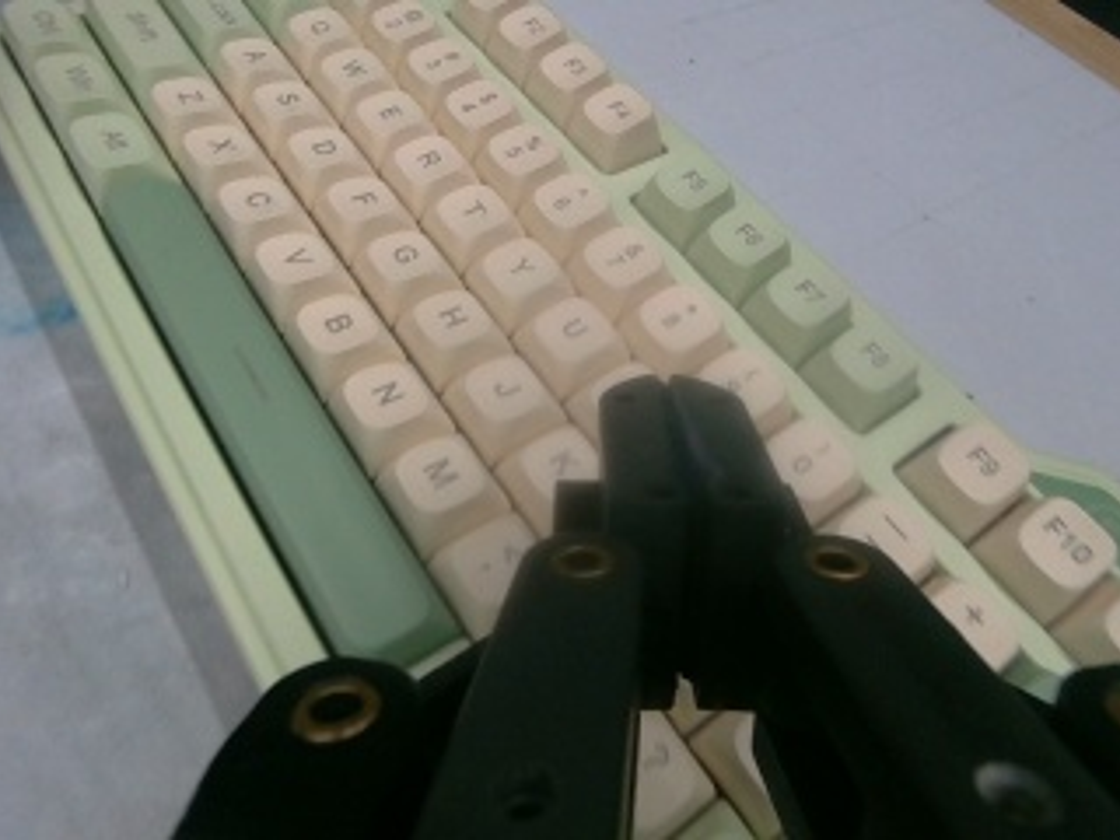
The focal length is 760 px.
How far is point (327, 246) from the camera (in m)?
0.16
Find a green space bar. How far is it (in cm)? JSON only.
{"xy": [376, 607], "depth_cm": 11.6}
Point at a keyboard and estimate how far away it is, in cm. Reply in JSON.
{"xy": [397, 236], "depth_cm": 15.7}
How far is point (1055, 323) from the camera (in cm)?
22.6
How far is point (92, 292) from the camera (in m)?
0.15
